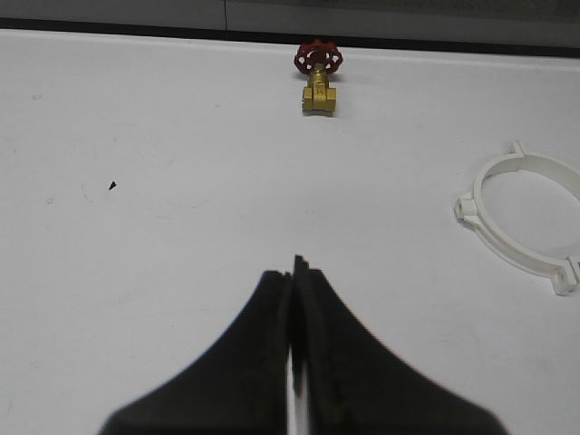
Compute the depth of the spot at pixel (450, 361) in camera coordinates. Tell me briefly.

321 mm, roughly.

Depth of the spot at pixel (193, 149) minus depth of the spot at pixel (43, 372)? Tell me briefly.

129 mm.

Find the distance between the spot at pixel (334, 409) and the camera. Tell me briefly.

Roughly 63 mm from the viewpoint.

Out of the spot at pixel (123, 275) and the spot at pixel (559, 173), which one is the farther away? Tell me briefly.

It would be the spot at pixel (559, 173).

